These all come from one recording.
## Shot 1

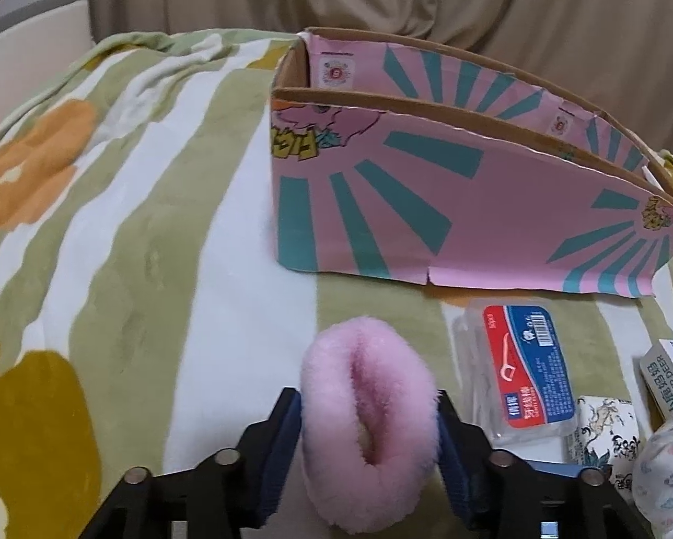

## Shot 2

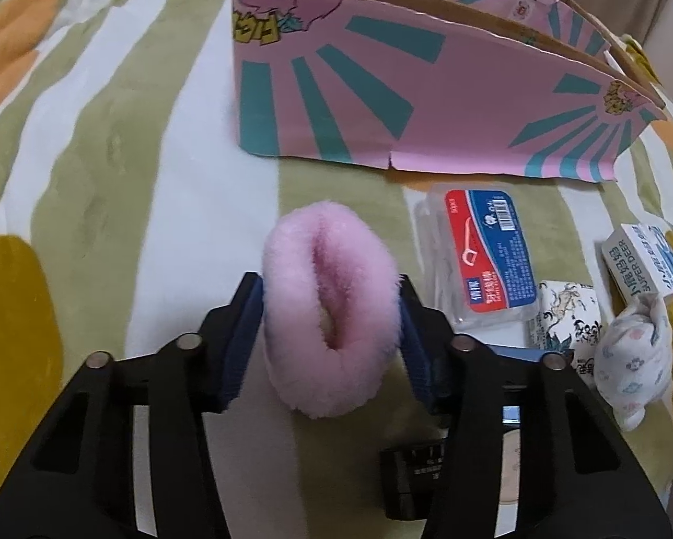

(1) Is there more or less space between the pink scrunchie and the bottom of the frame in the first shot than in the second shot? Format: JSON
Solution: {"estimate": "less"}
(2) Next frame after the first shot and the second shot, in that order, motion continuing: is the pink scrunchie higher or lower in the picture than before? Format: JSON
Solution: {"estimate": "higher"}
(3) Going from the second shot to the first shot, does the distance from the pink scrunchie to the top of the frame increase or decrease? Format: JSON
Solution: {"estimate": "increase"}
